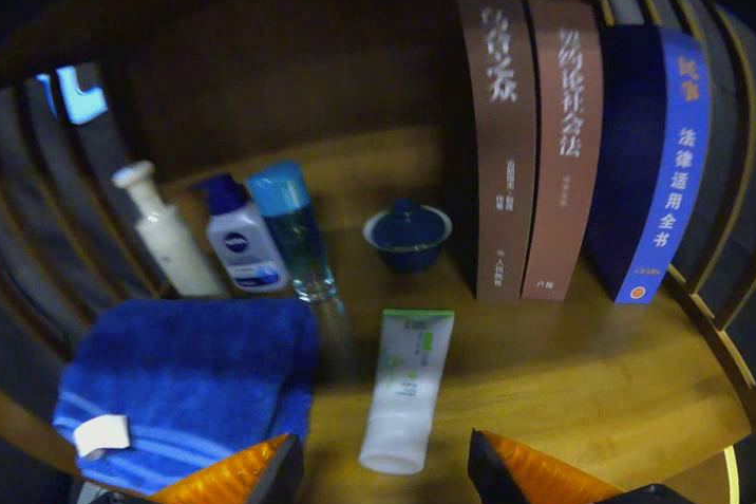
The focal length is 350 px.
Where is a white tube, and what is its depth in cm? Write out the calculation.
Pixel: (405, 391)
Edge pixels: (375, 385), (437, 395)
Span in the image = √((437 - 375)² + (395 - 385)²) = 63 px
True span ≈ 4.2 cm
Depth = focal length × true span / span in the image = 350 × 4.2 / 63 = 23.3 cm
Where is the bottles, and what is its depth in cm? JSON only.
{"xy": [241, 238], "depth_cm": 27.4}
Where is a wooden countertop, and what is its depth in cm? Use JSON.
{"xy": [600, 387], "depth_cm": 20.1}
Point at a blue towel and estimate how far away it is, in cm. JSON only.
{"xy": [194, 387], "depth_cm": 17.5}
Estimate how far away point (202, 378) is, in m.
0.179
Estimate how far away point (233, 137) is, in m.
0.303
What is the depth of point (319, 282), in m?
0.292
